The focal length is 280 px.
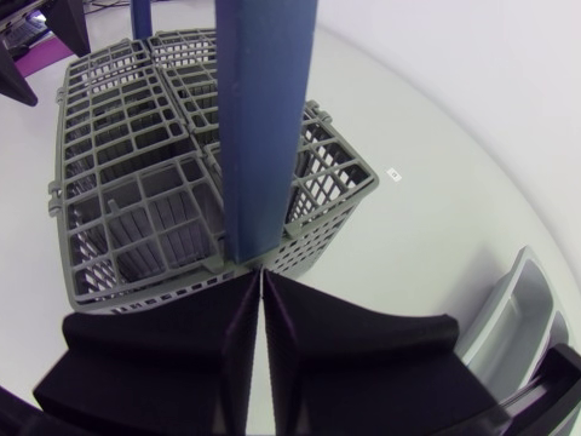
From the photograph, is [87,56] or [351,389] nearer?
[351,389]

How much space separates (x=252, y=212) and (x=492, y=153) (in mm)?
535

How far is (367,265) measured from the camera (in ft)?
0.799

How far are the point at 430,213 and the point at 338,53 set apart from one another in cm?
38.7

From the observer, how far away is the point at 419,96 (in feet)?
1.496

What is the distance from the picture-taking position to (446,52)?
1.278 feet

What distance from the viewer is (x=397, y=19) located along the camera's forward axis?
424 millimetres

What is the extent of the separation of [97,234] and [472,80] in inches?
22.39

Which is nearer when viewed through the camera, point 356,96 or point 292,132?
point 292,132

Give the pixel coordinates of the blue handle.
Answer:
(265,121)

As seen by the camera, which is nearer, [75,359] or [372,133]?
[75,359]

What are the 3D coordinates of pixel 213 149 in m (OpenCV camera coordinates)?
(-0.035, -0.032, 0.121)

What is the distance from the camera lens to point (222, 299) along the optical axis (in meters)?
0.067

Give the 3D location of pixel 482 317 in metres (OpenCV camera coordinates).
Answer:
(0.184, 0.096, 0.202)

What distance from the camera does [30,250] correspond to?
0.176m

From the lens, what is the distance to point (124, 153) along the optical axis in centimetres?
11.8

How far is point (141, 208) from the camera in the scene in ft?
0.337

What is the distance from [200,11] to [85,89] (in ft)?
2.078
